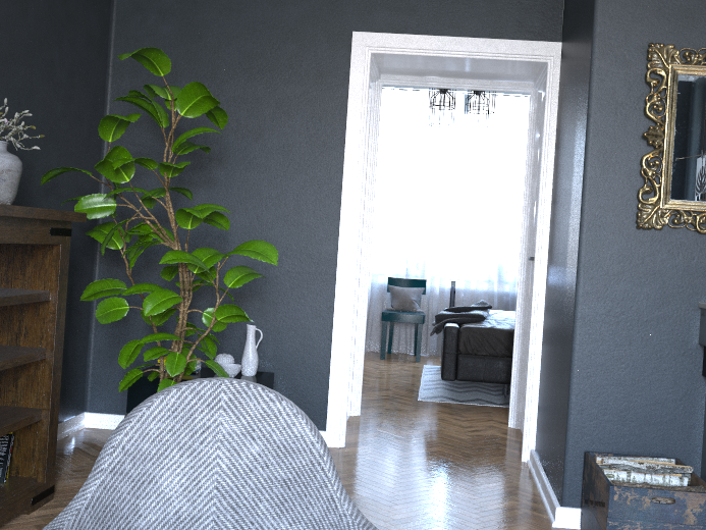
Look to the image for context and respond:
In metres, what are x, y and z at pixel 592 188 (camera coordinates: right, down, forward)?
(1.00, -0.32, 3.73)

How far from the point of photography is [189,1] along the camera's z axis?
5045mm

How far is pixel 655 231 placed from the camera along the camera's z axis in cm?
371

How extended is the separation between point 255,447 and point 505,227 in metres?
7.72

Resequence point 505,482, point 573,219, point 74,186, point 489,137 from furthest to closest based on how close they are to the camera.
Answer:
point 489,137
point 74,186
point 505,482
point 573,219

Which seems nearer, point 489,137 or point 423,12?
point 423,12

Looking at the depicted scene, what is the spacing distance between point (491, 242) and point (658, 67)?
5742mm

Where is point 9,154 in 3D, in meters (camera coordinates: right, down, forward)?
(-1.24, -0.40, 3.31)

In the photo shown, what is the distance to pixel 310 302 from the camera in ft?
16.4

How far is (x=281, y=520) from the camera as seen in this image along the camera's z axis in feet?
6.13

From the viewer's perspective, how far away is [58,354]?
369cm

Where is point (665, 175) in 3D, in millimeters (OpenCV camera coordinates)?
(1289, -367, 3667)

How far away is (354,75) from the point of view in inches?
194

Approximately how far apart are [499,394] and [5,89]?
177 inches

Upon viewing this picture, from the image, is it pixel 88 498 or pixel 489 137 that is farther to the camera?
pixel 489 137

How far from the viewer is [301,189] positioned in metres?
5.00

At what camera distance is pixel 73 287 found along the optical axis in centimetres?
485

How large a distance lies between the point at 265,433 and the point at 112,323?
3.43 m

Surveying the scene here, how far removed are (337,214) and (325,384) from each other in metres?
0.94

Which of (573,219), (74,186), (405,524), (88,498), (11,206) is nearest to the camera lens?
(88,498)

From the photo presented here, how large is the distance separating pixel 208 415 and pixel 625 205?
7.82 feet

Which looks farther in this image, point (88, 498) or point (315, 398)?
point (315, 398)

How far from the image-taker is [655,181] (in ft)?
12.0
